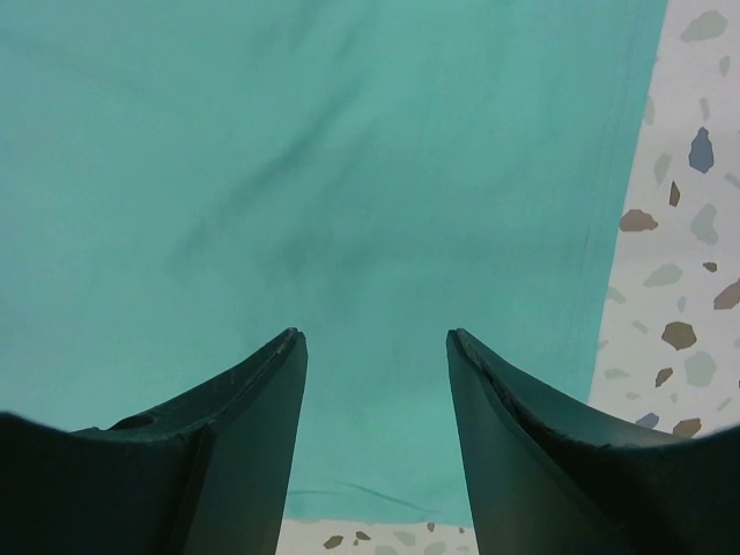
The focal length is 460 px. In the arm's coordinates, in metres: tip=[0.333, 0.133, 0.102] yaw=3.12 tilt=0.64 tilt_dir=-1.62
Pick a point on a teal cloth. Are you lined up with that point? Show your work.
Teal cloth: pixel (376, 176)
Spot straight below the gripper: (373, 278)
Offset right in the image: about 0.002 m
Offset up in the image: about 0.052 m
Image right, in the arm's axes = (cos(yaw), sin(yaw)) = (cos(3.12), sin(3.12)) = (-1.000, 0.022)
Image up, in the arm's axes = (-sin(yaw), cos(yaw)) = (-0.022, -1.000)
Move = offset right * image right + offset up * image up = 0.002 * (-1.000, 0.022) + 0.052 * (-0.022, -1.000) = (-0.003, -0.052) m
Goal = tip + move = (0.333, 0.133) + (-0.003, -0.052) = (0.330, 0.081) m
Distance to move = sqrt((-0.003)^2 + (-0.052)^2) = 0.052 m
Lined up (within 0.02 m)? 0.052 >= 0.02, so no
